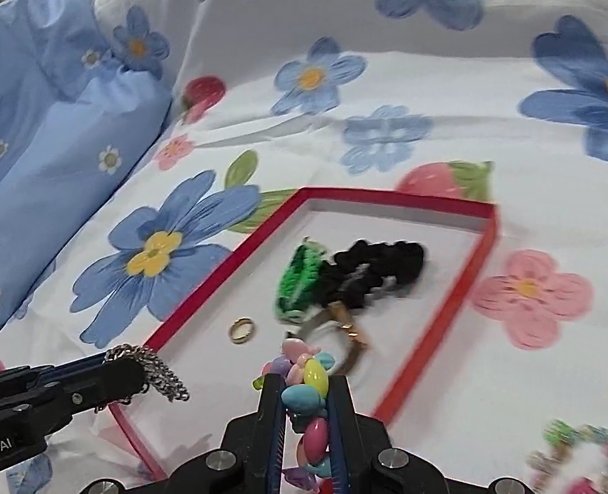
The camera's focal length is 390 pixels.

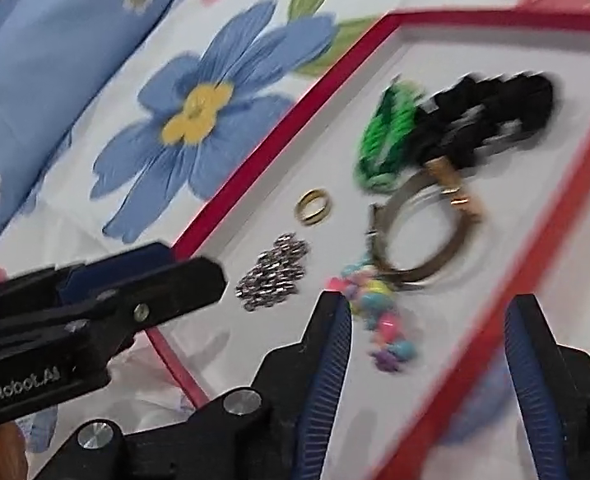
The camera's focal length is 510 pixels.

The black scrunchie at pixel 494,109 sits 9.2 in from the camera.
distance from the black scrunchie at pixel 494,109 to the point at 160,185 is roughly 11.5 in
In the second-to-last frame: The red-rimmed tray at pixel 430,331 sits 8.1 in from the camera.
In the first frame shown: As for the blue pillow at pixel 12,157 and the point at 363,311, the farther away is the blue pillow at pixel 12,157.
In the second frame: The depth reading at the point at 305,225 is 11.9 in.
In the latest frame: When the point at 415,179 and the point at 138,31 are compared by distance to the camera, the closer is the point at 415,179.
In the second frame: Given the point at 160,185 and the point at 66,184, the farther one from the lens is the point at 66,184.
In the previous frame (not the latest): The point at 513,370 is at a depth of 7.5 in.
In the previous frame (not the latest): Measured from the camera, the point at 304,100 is 20.0 in away.
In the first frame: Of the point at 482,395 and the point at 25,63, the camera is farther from the point at 25,63.
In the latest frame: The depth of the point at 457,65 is 12.0 in.
